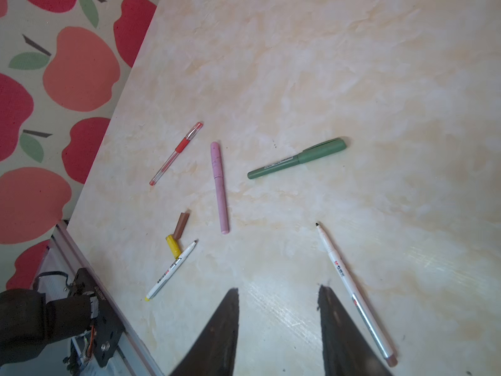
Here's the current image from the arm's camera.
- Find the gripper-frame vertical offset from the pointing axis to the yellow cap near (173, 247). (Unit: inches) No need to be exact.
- You'd move 6 inches down.
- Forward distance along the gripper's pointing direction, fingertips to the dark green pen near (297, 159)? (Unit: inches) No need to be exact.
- Still 7 inches.
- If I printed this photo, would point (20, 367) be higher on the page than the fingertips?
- No.
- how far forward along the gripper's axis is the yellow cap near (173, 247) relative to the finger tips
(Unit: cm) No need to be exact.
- The yellow cap near (173, 247): 19 centimeters.
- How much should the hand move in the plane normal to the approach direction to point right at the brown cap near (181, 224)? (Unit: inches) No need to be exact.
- The gripper should go 6 inches left and 5 inches down.
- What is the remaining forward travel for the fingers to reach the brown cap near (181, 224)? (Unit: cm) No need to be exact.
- About 21 centimeters along the axis.
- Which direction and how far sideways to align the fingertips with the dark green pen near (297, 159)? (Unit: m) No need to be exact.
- I'd say 0.03 meters right.
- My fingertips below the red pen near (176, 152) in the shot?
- Yes.
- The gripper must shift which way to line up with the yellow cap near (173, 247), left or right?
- left
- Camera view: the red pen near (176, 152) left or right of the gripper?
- Left, that's it.
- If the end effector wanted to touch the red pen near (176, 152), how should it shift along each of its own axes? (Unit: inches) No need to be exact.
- Using the gripper's own axes, the move from the fingertips to the red pen near (176, 152) is 7 inches left, 2 inches down and 12 inches forward.
